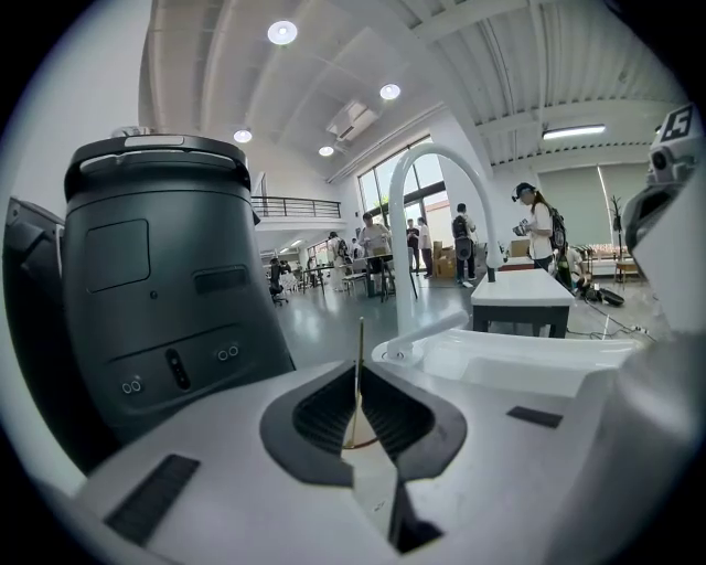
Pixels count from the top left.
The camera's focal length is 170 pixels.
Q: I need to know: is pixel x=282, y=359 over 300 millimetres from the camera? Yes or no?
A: yes
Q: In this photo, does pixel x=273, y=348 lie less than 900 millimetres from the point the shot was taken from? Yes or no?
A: yes
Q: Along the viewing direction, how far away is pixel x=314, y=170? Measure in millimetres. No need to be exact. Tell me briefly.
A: Close to 5318 millimetres.
